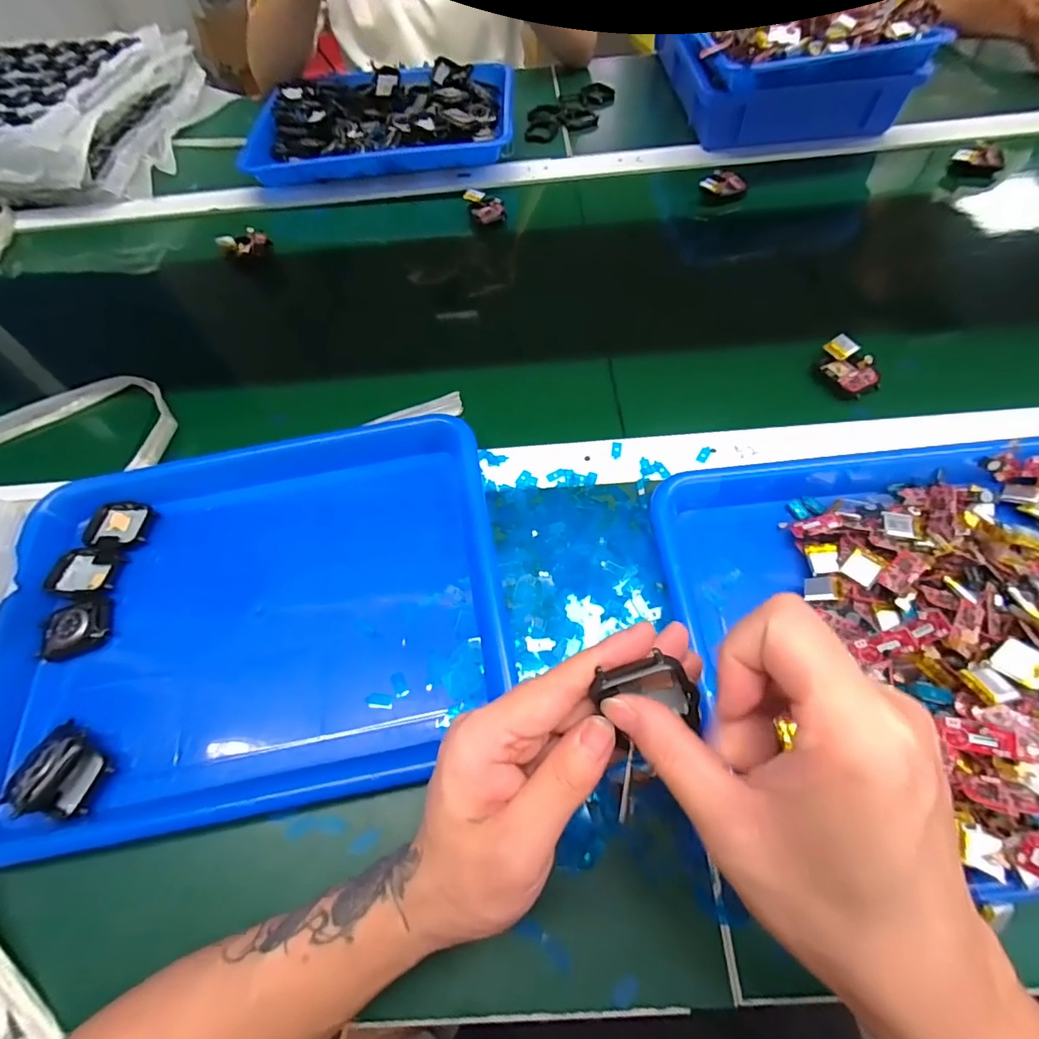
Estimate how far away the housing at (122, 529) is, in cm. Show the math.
Edges: (86, 527), (150, 527)
Actual span ≈ 4.9 cm
Span in pixels = 150 - 86 = 64 px
Focal length ≈ 500 px
Depth = focal length * actual span / span in pixels = 500 * 4.9 / 64 = 38.3 cm
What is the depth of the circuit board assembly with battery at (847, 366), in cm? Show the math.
Edges: (823, 345), (873, 391)
Actual span ≈ 5.7 cm
Span in pixels = sqrt((873 - 823)^2 + (391 - 345)^2) = 68 px
Depth = focal length * actual span / span in pixels = 500 * 5.7 / 68 = 41.9 cm
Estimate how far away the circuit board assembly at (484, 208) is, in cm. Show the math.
Edges: (467, 208), (505, 208)
Actual span ≈ 4.3 cm
Span in pixels = 505 - 467 = 38 px
Depth = focal length * actual span / span in pixels = 500 * 4.3 / 38 = 56.6 cm
